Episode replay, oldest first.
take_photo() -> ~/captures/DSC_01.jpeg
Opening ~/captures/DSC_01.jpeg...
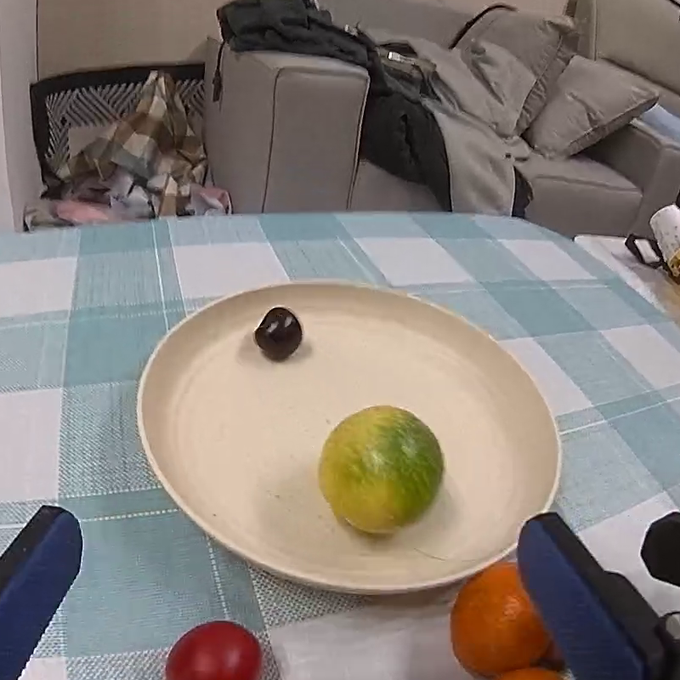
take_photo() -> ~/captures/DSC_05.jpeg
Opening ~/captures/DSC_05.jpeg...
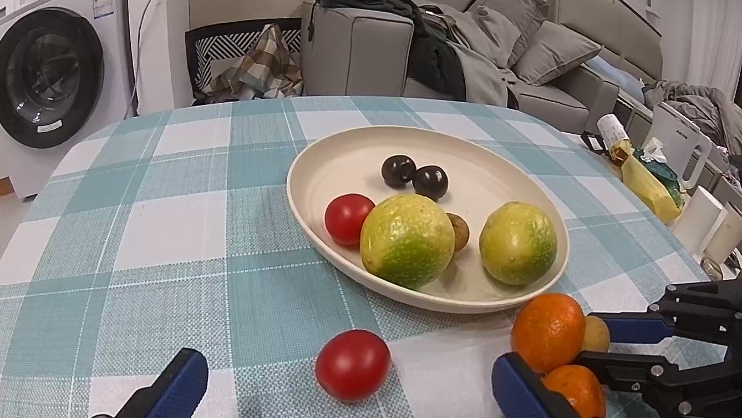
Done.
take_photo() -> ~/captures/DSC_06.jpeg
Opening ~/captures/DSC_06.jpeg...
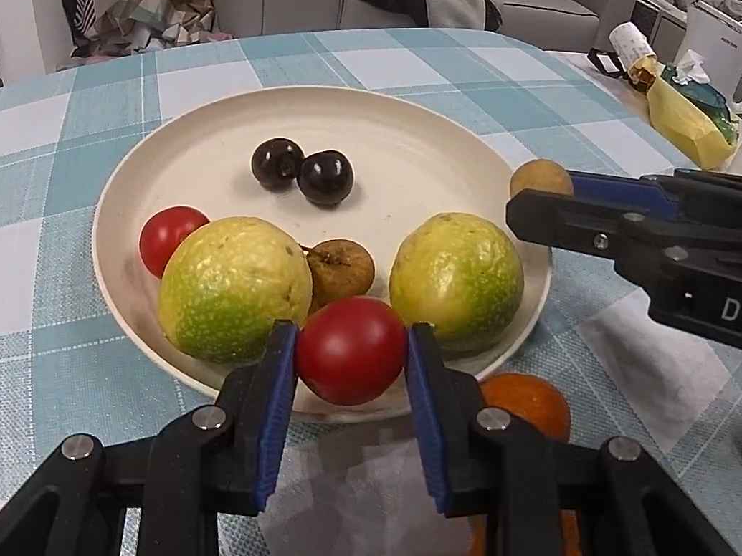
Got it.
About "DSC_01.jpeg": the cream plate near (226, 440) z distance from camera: 23.3 cm
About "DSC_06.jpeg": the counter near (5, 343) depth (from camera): 13.6 cm
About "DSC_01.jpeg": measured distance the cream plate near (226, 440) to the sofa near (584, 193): 129.3 cm
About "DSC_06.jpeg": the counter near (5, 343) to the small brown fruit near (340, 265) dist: 14.5 cm
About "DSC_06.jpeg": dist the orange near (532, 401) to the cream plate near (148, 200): 17.7 cm
